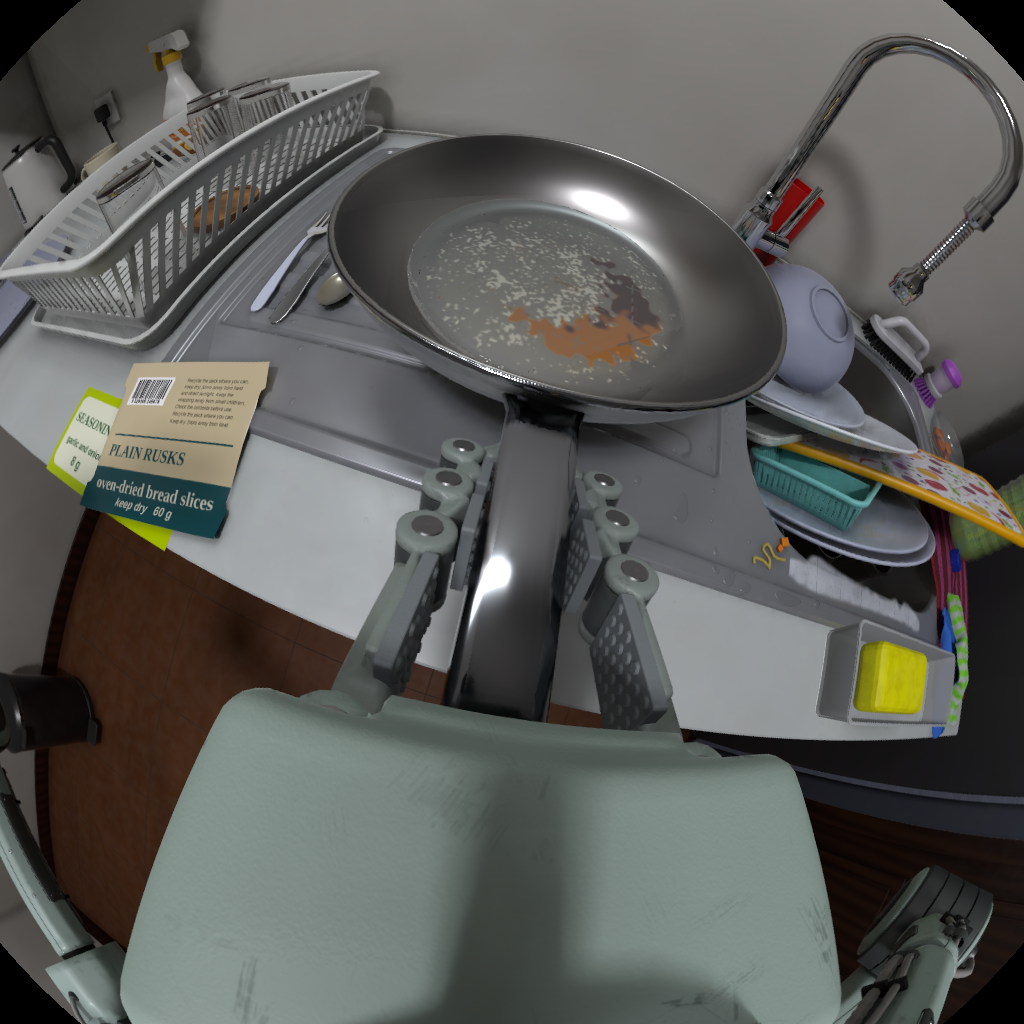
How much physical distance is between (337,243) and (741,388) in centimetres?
20.7

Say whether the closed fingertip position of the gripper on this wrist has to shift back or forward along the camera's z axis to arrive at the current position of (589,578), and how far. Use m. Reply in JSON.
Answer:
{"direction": "back", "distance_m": 0.045}

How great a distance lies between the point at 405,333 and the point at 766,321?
21.1 cm

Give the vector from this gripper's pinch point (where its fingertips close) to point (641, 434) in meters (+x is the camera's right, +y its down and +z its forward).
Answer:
(0.084, -0.043, 0.118)

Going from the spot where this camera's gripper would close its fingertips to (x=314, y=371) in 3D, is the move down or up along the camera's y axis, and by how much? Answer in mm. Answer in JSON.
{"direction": "up", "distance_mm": 85}

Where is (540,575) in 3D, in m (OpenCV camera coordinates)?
(0.008, 0.018, 0.112)

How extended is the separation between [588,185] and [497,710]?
357 millimetres

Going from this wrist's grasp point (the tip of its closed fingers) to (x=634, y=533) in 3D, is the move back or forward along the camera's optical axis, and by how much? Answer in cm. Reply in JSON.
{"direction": "back", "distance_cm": 3.5}

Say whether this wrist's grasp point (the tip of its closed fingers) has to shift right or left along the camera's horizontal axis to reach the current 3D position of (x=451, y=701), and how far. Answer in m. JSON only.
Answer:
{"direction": "left", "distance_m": 0.021}

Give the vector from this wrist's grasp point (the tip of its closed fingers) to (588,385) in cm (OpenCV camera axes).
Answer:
(3.6, -5.7, 5.8)

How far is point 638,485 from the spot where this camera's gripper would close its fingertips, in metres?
0.129

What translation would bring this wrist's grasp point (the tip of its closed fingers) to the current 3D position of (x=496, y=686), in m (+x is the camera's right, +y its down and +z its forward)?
(-0.010, 0.056, -0.052)

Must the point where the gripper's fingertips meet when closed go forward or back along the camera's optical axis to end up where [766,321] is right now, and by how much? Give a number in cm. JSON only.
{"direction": "forward", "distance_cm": 4.6}

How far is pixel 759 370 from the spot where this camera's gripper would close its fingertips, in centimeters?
14.1

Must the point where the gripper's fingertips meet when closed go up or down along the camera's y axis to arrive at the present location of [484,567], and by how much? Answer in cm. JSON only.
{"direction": "down", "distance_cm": 2.7}

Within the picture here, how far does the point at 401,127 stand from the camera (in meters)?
0.378

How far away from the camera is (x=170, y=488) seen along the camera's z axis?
0.200m

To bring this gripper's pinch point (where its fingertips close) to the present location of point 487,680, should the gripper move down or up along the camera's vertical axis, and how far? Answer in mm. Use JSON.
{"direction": "down", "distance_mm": 55}

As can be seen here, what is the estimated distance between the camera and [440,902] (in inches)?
0.94

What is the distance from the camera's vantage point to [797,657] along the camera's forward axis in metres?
0.234
